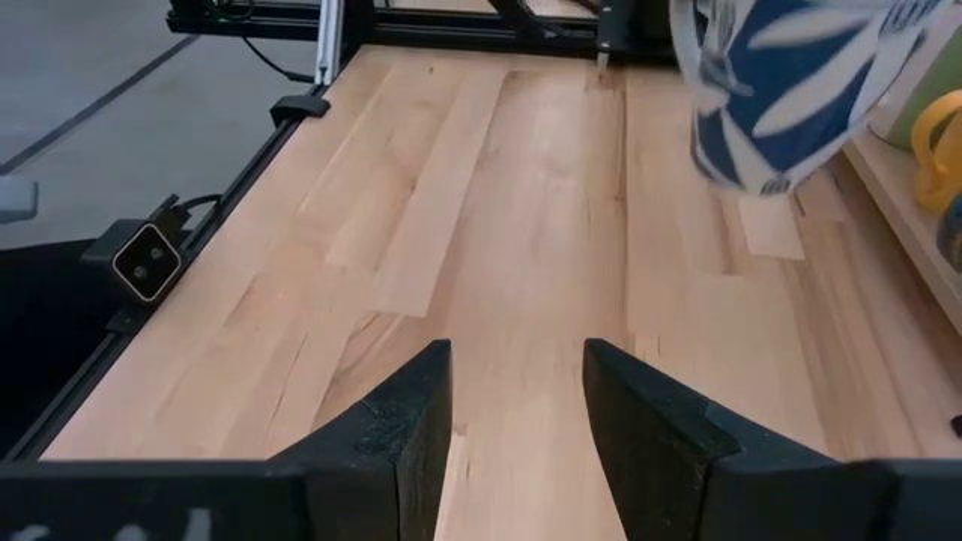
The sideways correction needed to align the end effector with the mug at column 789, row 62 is 12 centimetres right.
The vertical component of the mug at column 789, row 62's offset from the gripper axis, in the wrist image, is 7 centimetres up.
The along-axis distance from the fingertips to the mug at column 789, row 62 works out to 13 centimetres.
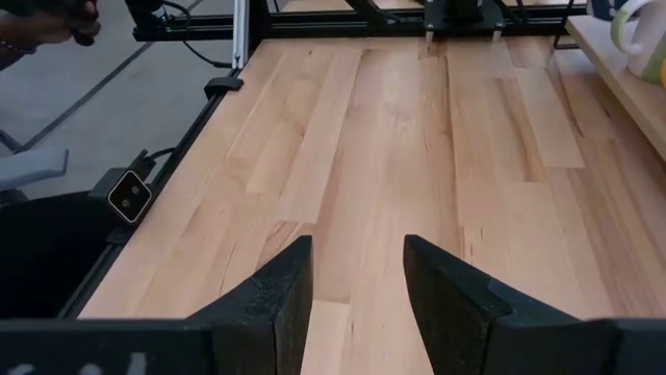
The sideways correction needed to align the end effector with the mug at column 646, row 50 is 32 centimetres right.
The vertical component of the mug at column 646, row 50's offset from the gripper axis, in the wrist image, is 7 centimetres up.
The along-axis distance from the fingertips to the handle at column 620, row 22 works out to 29 centimetres.
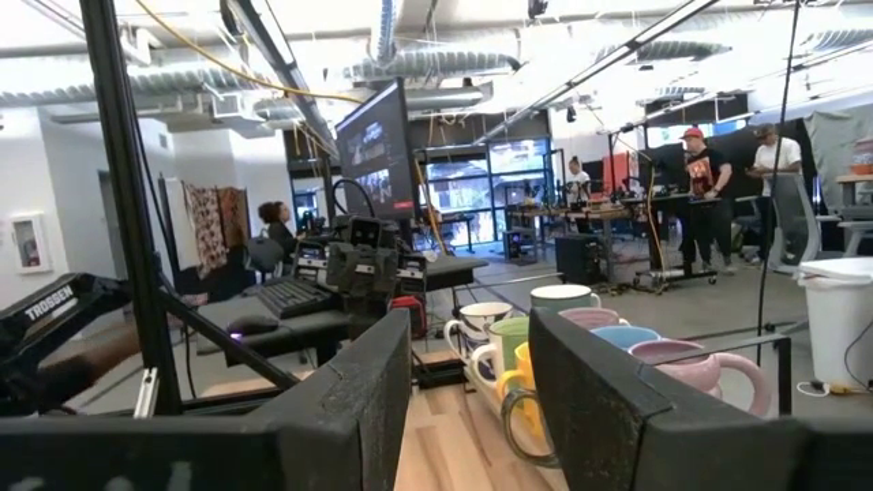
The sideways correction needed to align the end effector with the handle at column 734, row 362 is 27 centimetres right.
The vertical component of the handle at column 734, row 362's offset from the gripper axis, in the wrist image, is 19 centimetres down.
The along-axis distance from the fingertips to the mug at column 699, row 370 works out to 25 centimetres.
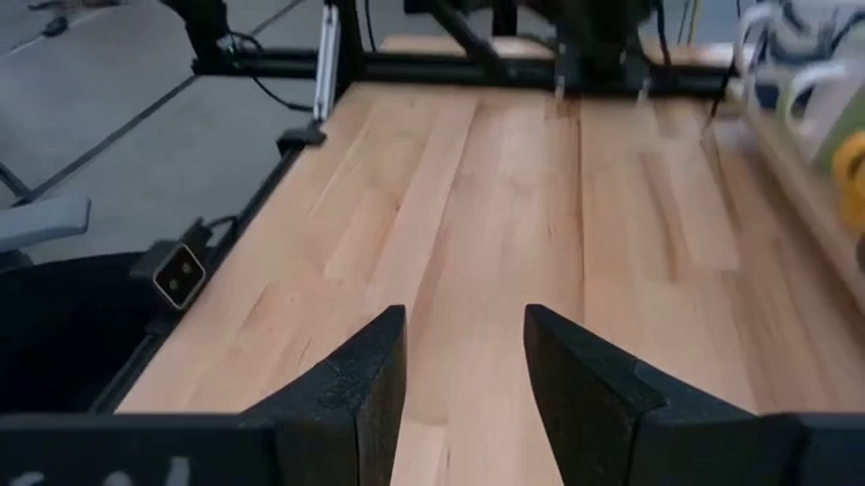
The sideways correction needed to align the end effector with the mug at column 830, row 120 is 33 centimetres right.
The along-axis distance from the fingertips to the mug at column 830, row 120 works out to 29 centimetres.
